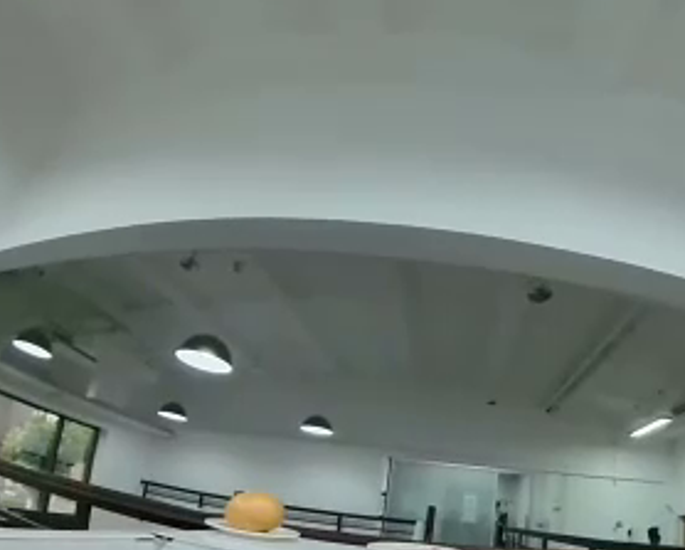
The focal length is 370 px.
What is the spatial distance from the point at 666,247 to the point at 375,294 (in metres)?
2.88

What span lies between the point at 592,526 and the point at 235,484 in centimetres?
513.0

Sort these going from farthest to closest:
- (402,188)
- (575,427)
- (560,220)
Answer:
(575,427), (402,188), (560,220)

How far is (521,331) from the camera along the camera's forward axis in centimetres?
372.1

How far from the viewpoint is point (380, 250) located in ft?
5.59

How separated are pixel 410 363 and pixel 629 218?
3.71 meters

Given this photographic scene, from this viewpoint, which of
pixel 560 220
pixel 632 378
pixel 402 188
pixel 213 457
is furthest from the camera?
pixel 213 457

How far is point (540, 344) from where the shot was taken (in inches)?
148.01

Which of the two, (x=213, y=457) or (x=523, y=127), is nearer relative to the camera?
(x=523, y=127)

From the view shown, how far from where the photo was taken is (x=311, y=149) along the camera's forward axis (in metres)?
2.04

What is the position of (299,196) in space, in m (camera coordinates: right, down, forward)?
(-0.193, -0.346, 1.818)

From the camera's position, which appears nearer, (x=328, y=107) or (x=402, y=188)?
(x=402, y=188)

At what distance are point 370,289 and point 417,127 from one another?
2.09m

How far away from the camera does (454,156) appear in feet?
5.94

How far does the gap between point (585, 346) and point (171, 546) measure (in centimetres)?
426.8

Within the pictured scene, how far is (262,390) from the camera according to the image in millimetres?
5621

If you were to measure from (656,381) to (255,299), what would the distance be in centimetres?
494.8

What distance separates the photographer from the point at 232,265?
396.0 cm

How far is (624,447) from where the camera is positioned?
12.345 feet

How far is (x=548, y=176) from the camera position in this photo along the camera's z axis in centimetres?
163.4

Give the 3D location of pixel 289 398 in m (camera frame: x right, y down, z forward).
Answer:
(-0.831, 1.711, 5.476)

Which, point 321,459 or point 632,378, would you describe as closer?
point 632,378

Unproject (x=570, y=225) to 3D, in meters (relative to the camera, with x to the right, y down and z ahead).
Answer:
(0.905, -0.266, 1.421)
